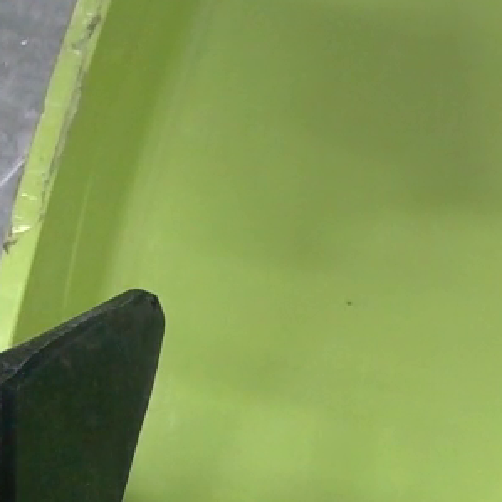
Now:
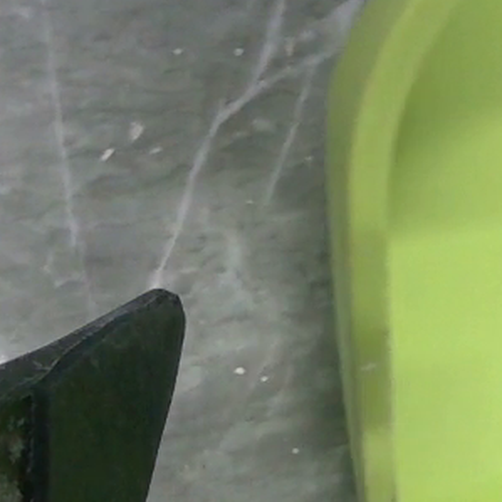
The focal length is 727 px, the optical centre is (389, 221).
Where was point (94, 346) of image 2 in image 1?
on the gripper
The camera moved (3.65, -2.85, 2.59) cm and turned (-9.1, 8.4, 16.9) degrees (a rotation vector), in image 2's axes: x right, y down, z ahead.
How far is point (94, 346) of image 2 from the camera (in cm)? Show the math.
Same point in image 1: it moves with the camera, so can't triangulate
Estimated depth ≈ 10.8 cm
